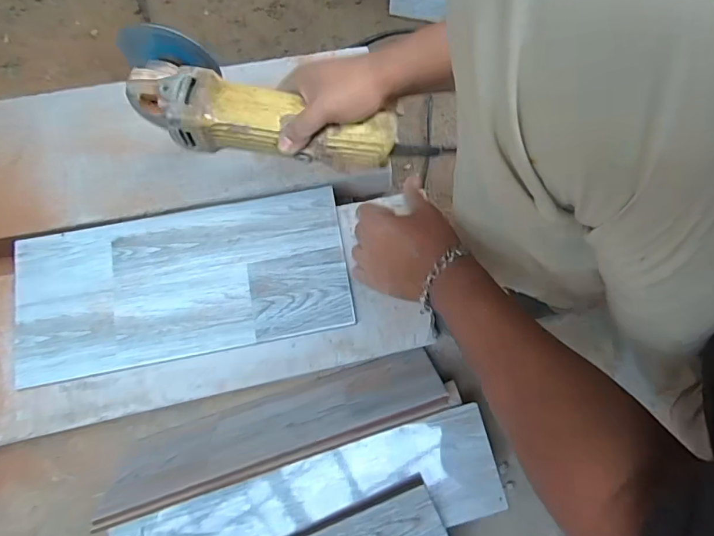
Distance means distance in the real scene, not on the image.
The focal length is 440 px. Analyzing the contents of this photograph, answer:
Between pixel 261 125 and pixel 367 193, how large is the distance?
0.807 feet

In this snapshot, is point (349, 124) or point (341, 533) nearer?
point (349, 124)

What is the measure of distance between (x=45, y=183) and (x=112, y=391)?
289 mm

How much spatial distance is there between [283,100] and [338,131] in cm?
6.2

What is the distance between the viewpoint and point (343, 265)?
0.555m

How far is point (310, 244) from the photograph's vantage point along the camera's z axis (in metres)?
0.562

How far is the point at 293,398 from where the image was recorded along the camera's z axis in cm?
58.1

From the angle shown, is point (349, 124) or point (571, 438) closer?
point (571, 438)

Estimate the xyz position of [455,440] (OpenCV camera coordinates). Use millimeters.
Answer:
(115, 199, 515)

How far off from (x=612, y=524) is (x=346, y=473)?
33.7 cm

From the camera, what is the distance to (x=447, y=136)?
673mm

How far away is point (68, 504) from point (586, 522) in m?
0.634

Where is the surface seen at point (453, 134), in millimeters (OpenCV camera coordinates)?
(149, -207, 671)

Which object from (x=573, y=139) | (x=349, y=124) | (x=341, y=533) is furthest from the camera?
(x=341, y=533)

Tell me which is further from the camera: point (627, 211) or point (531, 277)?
point (531, 277)

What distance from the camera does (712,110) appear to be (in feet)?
0.586

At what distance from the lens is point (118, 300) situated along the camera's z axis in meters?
0.561

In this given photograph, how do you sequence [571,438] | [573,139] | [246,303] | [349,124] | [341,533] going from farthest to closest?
1. [246,303]
2. [341,533]
3. [349,124]
4. [571,438]
5. [573,139]

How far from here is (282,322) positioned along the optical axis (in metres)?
0.544

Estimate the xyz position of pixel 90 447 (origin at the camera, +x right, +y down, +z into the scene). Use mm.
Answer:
(-344, 232, 607)

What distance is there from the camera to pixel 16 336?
557 mm

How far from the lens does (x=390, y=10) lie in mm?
725

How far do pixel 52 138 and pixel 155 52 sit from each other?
0.300m
